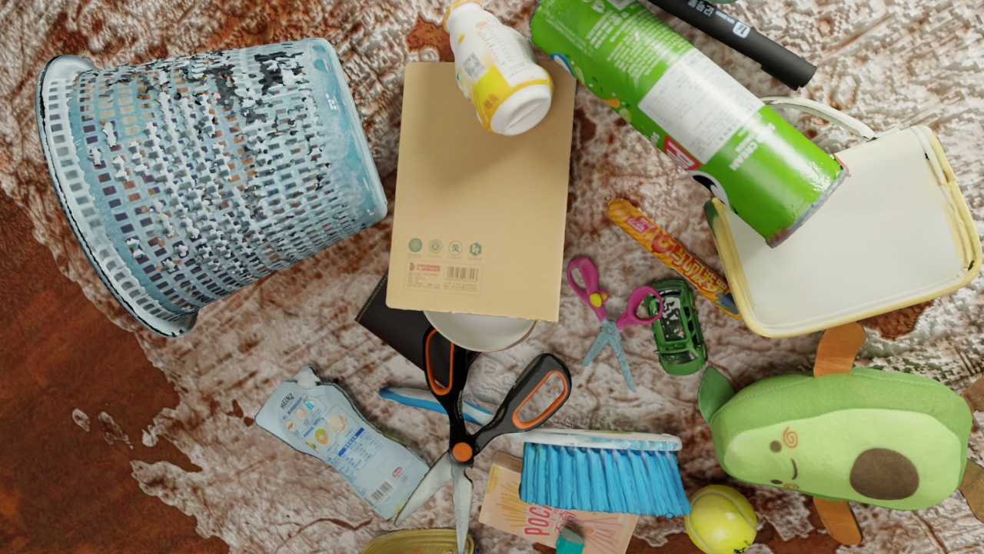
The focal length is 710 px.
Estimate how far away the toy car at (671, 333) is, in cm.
61.4
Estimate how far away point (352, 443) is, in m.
0.76
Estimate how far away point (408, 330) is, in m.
0.68
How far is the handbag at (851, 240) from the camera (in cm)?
53.2
